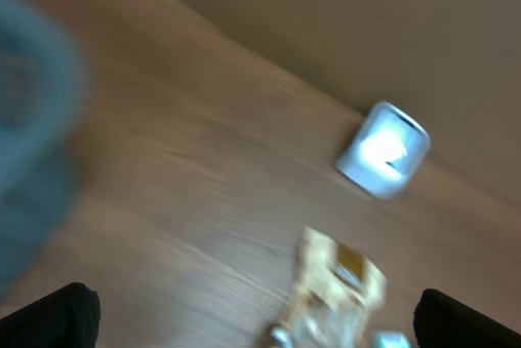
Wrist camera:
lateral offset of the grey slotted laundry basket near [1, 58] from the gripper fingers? For the fingers to line up with the grey slotted laundry basket near [1, 58], the hand should shift 22 cm to the left.
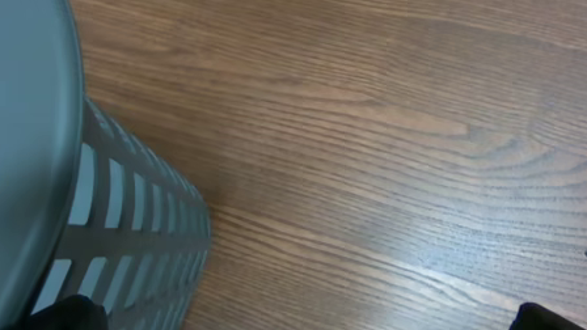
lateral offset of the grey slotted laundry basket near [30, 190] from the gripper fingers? For the fingers to line up with the grey slotted laundry basket near [30, 190], the hand should shift 5 cm to the left.
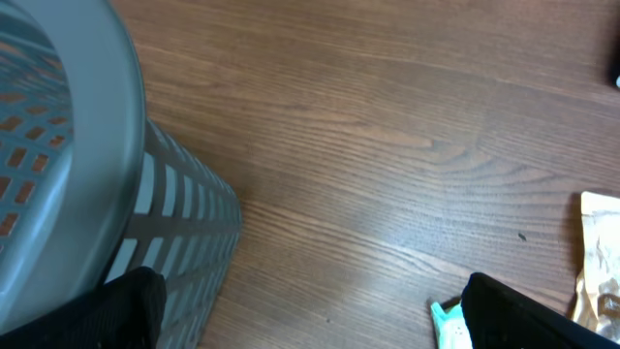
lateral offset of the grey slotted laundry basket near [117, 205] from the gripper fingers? For the fingers to line up with the grey slotted laundry basket near [117, 205], the hand should shift 5 cm to the left.
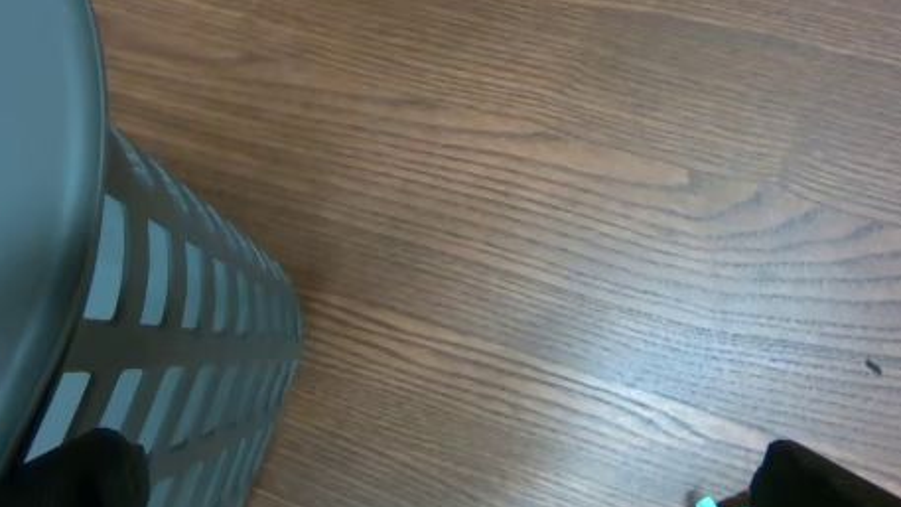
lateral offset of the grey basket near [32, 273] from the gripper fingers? For the fingers to line up with the grey basket near [32, 273], the hand should shift 5 cm to the left.
